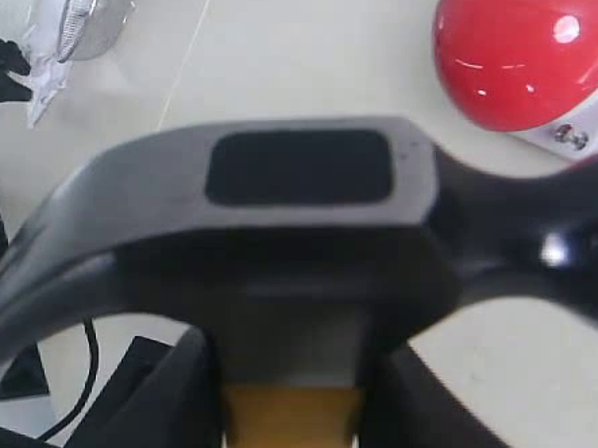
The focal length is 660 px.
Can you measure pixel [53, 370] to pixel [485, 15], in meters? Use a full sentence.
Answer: Going straight from pixel [53, 370] to pixel [485, 15] covers 0.690 meters.
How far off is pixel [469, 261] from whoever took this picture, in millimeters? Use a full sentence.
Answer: The z-distance from the camera to pixel [469, 261] is 75 millimeters.
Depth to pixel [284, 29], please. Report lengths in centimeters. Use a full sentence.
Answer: Seen from the camera, pixel [284, 29] lies at a depth of 55.3 centimeters.
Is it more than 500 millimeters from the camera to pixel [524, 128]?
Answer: No
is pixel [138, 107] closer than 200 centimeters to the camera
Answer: Yes
